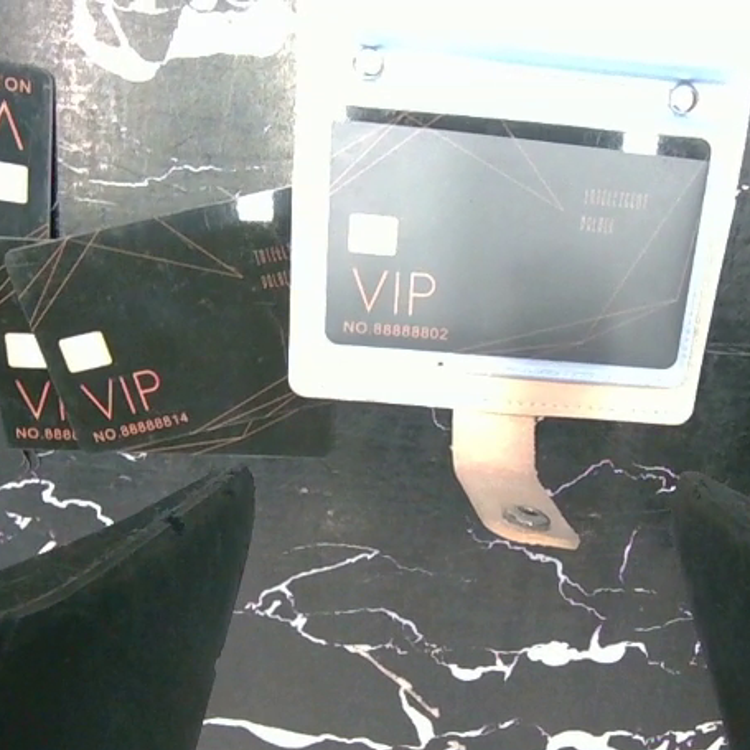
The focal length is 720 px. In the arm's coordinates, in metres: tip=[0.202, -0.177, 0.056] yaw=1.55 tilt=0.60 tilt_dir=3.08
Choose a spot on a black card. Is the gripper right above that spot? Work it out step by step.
Black card: pixel (510, 248)
Where the gripper would land: (456, 435)
Offset right in the image ≈ 0.012 m
Offset up in the image ≈ 0.047 m
Image right, in the arm's axes = (cos(yaw), sin(yaw)) = (cos(1.55), sin(1.55)) = (0.021, 1.000)
Image up, in the arm's axes = (-sin(yaw), cos(yaw)) = (-1.000, 0.021)
Move = offset right * image right + offset up * image up = 0.012 * (0.021, 1.000) + 0.047 * (-1.000, 0.021) = (-0.047, 0.013) m
Target = tip + move = (0.202, -0.177) + (-0.047, 0.013) = (0.155, -0.164) m
Length of the move = sqrt((-0.047)^2 + 0.013^2) = 0.049 m
Lined up (within 0.02 m)? 0.049 >= 0.02, so no
